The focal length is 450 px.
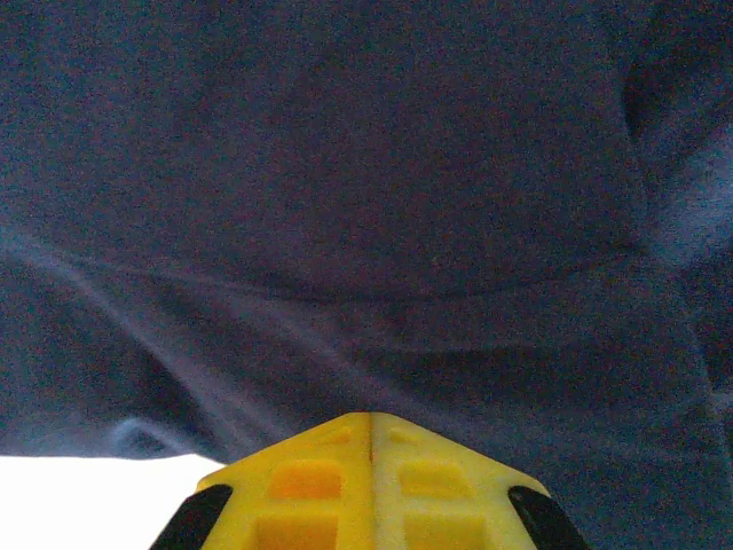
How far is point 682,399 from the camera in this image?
99 mm

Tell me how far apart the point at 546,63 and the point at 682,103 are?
0.086 feet

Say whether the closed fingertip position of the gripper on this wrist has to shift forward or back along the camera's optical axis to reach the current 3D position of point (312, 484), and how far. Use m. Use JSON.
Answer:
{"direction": "back", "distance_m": 0.021}

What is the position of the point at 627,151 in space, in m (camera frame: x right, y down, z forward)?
(0.053, -0.025, 0.090)

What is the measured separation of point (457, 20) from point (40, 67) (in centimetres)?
9.9

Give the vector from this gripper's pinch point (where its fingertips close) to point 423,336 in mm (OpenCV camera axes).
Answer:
(13, -19, 15)

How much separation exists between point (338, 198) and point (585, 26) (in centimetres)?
6.0

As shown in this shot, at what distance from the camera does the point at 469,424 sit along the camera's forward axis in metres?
0.110

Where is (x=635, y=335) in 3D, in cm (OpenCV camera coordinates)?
(6.0, 1.3, 9.9)

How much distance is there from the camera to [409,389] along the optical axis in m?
0.112

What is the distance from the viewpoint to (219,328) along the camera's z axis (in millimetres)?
121

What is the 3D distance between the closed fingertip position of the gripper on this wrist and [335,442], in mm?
18

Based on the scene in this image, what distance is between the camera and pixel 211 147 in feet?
0.351

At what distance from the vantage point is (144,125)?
108 millimetres

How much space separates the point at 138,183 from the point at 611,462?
136mm

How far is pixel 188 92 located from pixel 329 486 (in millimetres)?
89

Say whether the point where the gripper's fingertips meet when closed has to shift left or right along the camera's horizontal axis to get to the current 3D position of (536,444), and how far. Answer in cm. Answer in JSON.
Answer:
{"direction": "right", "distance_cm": 4.1}

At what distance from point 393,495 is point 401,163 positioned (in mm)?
68

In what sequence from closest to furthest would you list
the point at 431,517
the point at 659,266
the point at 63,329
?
the point at 431,517 → the point at 659,266 → the point at 63,329

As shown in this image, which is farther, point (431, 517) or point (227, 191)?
point (227, 191)

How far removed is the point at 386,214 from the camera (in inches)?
4.16

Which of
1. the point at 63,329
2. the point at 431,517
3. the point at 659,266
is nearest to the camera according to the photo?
the point at 431,517

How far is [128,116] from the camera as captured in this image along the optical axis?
10.8 cm

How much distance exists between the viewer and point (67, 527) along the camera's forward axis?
183 millimetres

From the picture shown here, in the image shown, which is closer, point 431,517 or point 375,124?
point 431,517

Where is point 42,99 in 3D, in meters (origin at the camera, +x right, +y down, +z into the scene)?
(-0.080, -0.044, 0.111)
